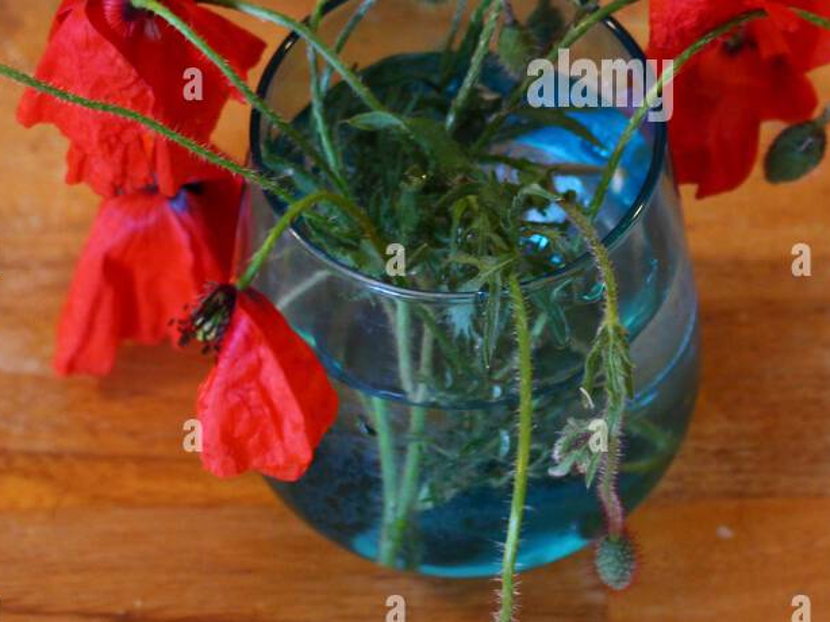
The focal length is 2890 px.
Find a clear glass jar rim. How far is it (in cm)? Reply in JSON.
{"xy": [465, 296], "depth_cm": 53.2}
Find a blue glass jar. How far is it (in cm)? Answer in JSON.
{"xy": [464, 345], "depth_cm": 55.4}
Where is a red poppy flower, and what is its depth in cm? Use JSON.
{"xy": [135, 69], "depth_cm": 53.0}
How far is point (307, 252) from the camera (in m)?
0.55
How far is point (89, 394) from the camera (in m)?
0.66
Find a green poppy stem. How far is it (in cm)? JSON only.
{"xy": [43, 88], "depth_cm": 50.3}
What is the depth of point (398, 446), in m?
0.58
